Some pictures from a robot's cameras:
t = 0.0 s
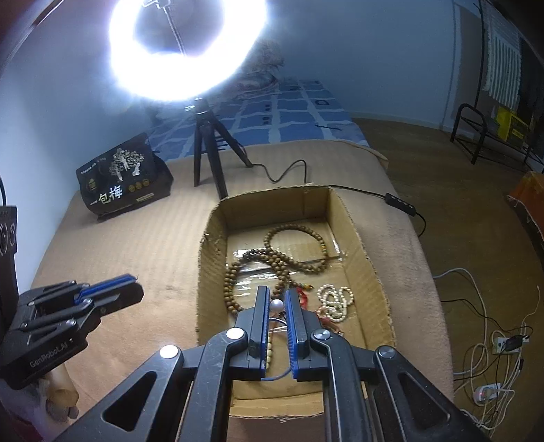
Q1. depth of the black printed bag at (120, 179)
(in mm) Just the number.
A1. 389

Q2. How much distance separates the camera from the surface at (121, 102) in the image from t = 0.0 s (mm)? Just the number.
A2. 748

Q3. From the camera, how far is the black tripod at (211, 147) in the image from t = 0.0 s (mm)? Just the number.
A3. 344

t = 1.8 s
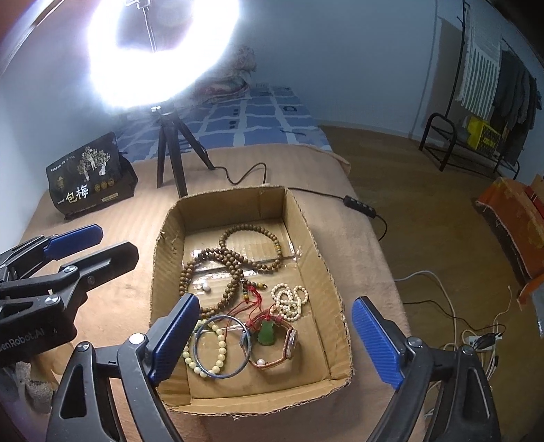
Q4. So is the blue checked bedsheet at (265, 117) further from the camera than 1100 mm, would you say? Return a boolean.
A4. False

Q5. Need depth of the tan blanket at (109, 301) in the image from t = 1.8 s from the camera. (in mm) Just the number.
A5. 231

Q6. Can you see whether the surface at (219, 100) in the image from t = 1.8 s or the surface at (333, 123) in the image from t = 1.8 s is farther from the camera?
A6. surface at (333, 123) in the image from t = 1.8 s

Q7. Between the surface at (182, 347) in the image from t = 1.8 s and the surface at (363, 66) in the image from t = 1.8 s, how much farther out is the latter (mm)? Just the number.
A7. 1115

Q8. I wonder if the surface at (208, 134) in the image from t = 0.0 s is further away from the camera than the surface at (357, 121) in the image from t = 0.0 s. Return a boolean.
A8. False

